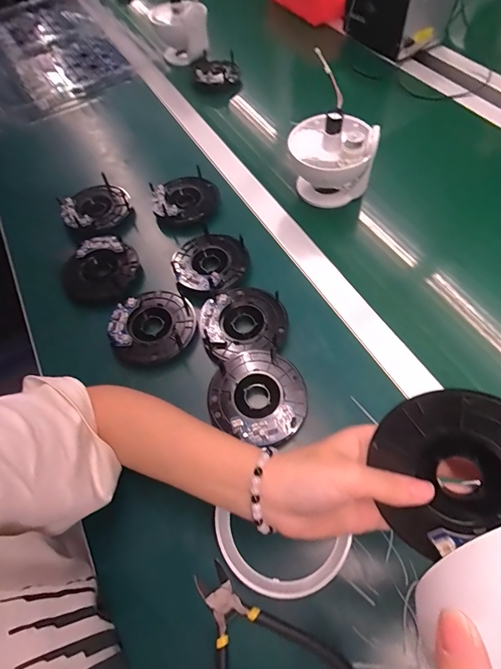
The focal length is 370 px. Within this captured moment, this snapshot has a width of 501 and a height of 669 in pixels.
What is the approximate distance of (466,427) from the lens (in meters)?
0.22

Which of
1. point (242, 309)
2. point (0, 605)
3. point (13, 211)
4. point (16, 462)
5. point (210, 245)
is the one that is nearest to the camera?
point (0, 605)

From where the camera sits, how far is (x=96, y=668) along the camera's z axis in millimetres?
229

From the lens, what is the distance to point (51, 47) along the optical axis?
0.93 meters

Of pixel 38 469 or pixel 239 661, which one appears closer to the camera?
pixel 38 469

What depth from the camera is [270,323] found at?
0.44m

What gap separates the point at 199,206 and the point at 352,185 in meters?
0.23

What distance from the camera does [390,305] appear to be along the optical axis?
2.190 ft

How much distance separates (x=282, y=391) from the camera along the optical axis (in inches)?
15.53

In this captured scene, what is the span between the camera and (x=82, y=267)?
0.50 metres

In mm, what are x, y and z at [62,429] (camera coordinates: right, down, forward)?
(-141, 71, 277)

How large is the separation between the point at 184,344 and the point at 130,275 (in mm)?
137

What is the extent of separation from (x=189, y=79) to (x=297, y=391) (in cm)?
80.0

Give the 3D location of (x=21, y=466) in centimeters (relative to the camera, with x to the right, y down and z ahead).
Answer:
(-14.7, 8.4, 23.8)

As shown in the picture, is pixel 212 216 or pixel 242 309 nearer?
pixel 242 309

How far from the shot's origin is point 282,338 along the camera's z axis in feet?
1.42

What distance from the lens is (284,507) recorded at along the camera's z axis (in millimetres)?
225

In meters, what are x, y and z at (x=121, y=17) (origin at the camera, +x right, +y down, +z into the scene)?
(-0.352, -0.864, 1.013)

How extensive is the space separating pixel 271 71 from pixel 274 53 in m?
0.05

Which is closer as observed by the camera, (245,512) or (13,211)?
(245,512)

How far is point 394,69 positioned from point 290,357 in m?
0.69

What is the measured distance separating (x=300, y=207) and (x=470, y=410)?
1.542 ft

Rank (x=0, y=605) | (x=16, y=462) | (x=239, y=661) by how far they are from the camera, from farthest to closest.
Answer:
(x=239, y=661) > (x=16, y=462) > (x=0, y=605)
